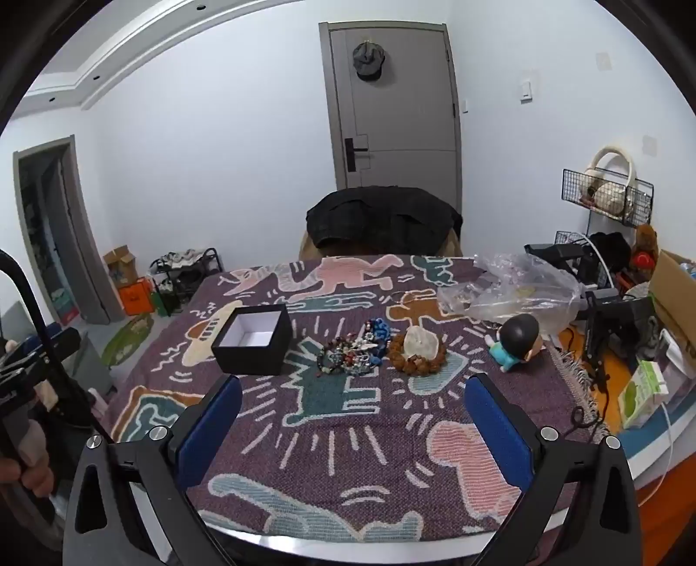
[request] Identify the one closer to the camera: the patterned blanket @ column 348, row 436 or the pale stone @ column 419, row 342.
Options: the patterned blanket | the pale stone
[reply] the patterned blanket
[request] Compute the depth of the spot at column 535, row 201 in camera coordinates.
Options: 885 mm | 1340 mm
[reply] 885 mm
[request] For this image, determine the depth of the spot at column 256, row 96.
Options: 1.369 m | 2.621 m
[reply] 1.369 m
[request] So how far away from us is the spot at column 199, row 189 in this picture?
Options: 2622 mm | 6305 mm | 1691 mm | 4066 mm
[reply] 1691 mm
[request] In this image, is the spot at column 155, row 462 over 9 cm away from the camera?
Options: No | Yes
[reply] No
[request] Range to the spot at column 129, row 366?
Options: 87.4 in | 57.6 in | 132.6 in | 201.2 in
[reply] 57.6 in
